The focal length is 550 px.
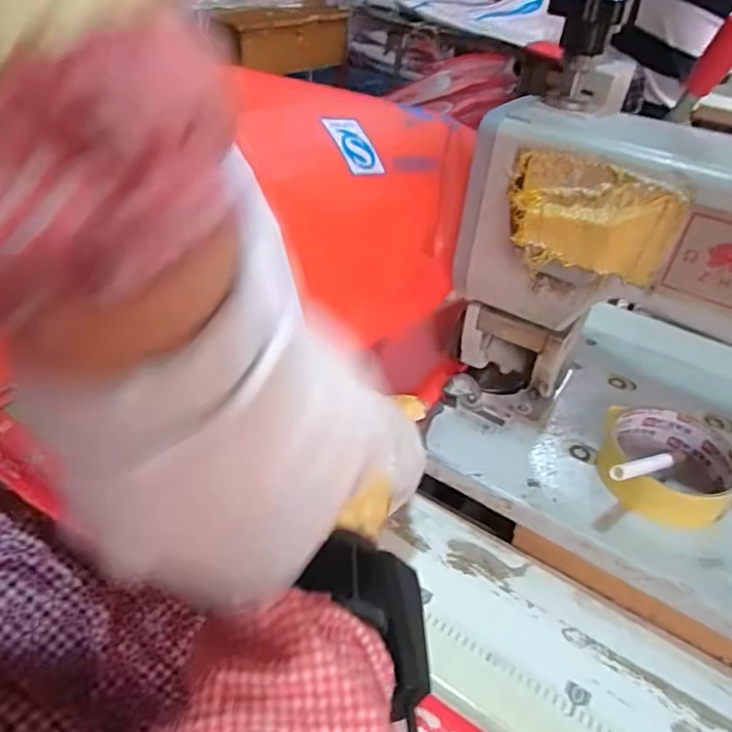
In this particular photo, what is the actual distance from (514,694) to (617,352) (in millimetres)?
301

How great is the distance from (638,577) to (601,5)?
0.31m

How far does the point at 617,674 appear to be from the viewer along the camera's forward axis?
0.32m

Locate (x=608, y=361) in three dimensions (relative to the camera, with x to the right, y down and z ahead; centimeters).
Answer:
(21.1, -0.4, 47.8)

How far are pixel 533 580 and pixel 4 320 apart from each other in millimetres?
355

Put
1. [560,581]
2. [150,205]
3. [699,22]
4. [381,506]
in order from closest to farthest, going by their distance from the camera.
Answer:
[150,205]
[381,506]
[560,581]
[699,22]

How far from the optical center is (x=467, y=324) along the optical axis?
0.40 meters

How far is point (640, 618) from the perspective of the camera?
13.69 inches

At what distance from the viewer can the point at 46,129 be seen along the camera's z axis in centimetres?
7.5

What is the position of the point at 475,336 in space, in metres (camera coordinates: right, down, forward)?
(0.080, -0.021, 0.399)

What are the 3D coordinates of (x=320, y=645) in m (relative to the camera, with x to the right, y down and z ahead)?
(-0.015, 0.091, 0.179)

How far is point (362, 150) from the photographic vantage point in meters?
0.30

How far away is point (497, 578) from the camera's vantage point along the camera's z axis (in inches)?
14.23

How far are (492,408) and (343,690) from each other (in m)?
0.27

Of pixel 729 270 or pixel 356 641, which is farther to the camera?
pixel 729 270

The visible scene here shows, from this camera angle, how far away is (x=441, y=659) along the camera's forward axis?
316 millimetres

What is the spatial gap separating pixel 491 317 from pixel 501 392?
75 millimetres

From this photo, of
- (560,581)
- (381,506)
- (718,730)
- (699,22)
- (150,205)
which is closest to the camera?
(150,205)

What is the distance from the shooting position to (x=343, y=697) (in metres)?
0.17

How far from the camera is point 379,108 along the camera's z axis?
1.147ft

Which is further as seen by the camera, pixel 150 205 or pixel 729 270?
pixel 729 270

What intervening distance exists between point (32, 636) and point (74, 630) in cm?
2.9
